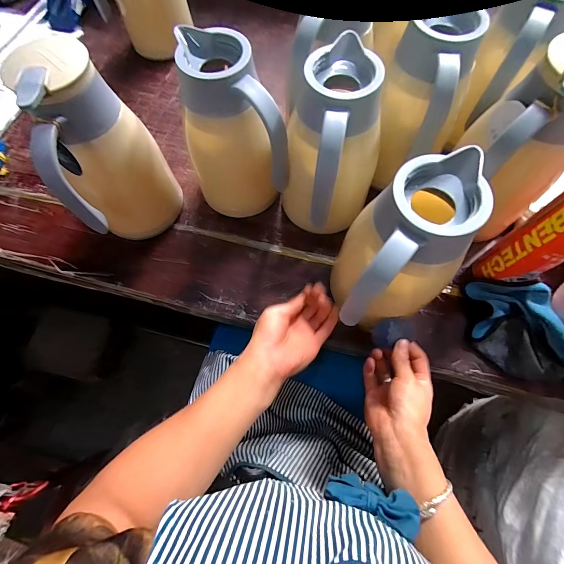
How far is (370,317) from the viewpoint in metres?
0.404

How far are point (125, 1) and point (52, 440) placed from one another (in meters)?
1.334

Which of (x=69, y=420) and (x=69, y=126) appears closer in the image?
(x=69, y=126)

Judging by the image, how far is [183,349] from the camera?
1.402 m

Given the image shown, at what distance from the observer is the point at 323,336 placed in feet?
1.360

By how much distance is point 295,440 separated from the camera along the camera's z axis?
1.594 feet

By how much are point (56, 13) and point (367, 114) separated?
34.15 inches

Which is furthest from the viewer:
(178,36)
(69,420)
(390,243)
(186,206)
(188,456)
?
(69,420)

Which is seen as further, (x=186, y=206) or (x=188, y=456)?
(x=186, y=206)

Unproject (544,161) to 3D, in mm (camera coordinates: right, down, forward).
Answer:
(318, -146, 381)

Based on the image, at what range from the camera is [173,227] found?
539 millimetres

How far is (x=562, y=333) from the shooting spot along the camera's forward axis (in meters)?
0.412

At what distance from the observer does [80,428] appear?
1.181 m

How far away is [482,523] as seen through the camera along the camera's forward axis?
0.534 meters

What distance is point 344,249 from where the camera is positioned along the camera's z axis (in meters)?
0.402

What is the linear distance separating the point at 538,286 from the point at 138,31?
2.933 ft

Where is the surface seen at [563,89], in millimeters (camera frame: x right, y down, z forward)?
(261, -178, 290)

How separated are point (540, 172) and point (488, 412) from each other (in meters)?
0.467

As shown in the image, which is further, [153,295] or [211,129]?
[153,295]

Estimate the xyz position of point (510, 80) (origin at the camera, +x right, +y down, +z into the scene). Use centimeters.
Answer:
(29.9, -26.4, 41.0)

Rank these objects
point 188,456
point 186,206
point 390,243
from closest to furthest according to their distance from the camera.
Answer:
1. point 390,243
2. point 188,456
3. point 186,206

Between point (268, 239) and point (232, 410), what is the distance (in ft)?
0.939

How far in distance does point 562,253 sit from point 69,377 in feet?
4.522
